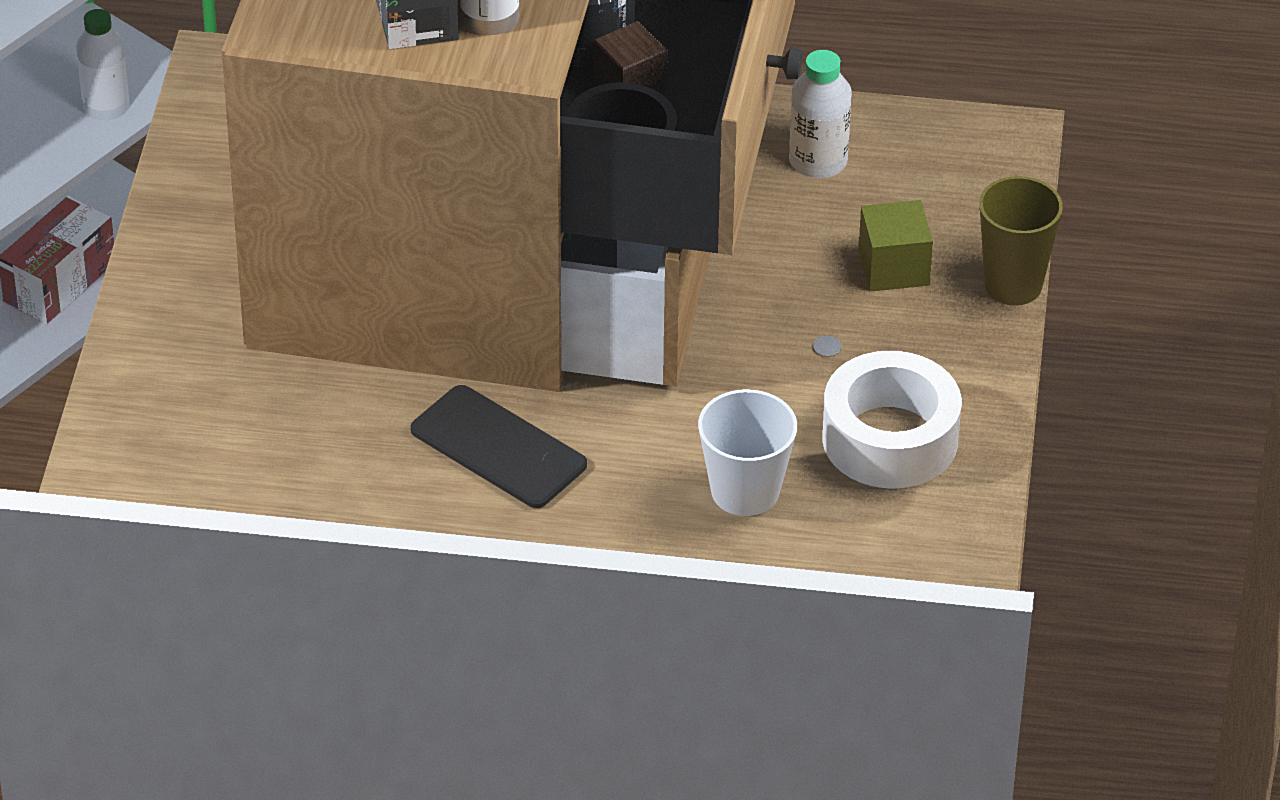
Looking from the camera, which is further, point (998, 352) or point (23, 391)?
point (23, 391)

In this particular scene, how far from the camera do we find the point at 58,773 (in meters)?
3.77

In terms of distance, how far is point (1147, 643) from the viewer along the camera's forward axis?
4.91 meters

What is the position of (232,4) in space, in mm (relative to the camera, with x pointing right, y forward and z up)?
(-505, 5634, 490)

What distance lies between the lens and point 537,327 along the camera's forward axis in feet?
12.51

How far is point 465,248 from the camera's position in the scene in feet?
12.35

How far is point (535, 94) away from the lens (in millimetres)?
3628

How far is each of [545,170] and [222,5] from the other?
6.632 ft

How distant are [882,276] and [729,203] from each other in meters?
0.29

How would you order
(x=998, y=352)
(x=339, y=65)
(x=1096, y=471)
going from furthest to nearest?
(x=1096, y=471) > (x=998, y=352) > (x=339, y=65)

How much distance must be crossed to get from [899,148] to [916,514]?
1.473 ft

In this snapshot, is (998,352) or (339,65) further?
(998,352)

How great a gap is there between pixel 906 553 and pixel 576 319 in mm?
345

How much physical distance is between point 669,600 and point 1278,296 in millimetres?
1928

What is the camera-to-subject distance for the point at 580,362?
3.86 m

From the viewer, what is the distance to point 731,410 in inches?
148.14

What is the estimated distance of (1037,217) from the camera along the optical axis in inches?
154.80

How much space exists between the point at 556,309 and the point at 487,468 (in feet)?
0.47

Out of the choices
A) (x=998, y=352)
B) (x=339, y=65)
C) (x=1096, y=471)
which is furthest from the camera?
(x=1096, y=471)

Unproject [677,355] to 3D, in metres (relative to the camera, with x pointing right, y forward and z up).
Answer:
(0.032, 3.827, 0.037)

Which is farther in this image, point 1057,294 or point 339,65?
point 1057,294

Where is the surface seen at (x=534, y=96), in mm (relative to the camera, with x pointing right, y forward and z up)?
(-84, 3628, 242)

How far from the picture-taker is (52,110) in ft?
16.78
